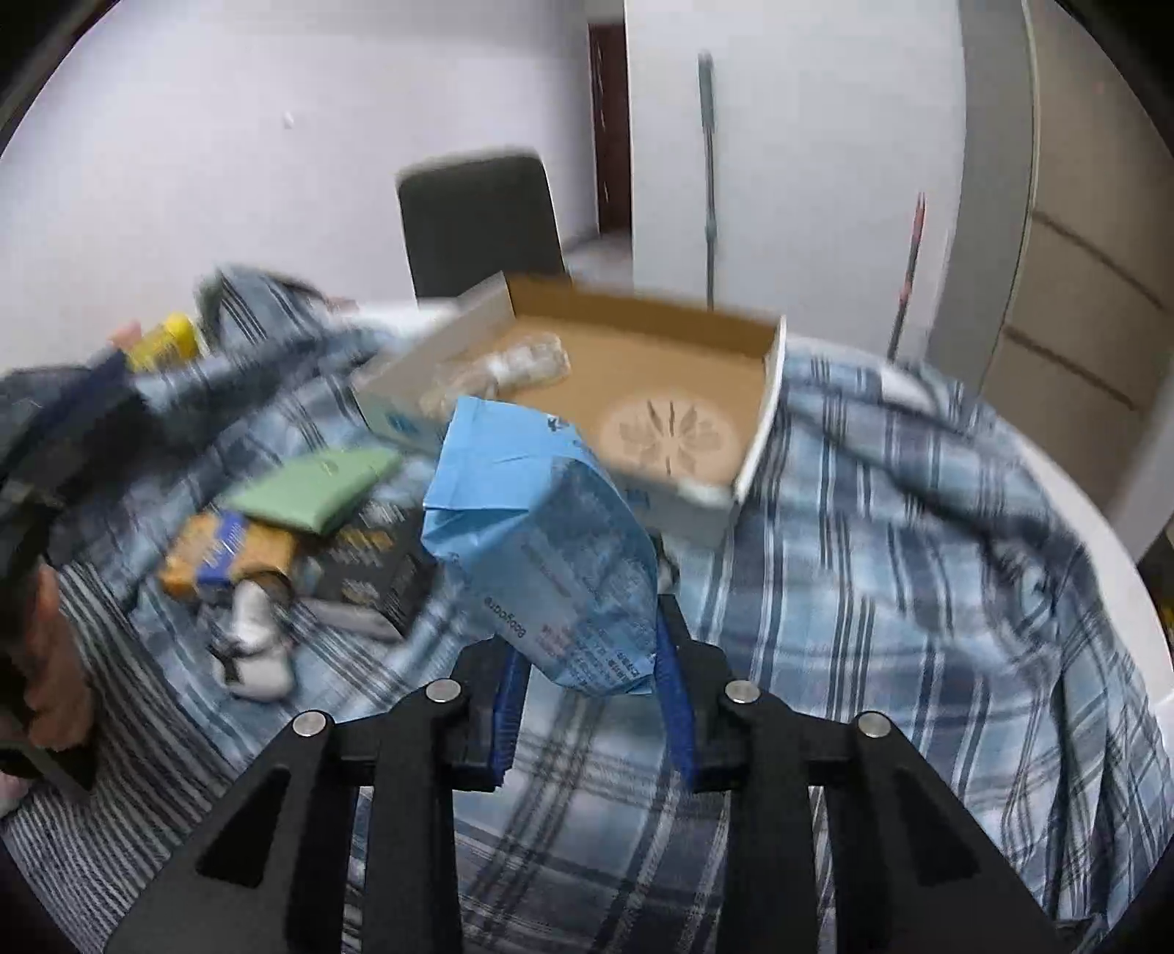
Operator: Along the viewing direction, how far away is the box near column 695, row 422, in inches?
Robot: About 9.7 inches
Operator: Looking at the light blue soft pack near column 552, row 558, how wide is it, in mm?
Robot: About 37 millimeters
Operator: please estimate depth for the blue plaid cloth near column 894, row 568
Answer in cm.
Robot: About 19.0 centimeters
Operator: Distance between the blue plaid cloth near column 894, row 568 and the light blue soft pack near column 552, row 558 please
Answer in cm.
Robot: About 19.9 centimeters
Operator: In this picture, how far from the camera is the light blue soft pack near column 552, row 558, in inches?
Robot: About 3.2 inches
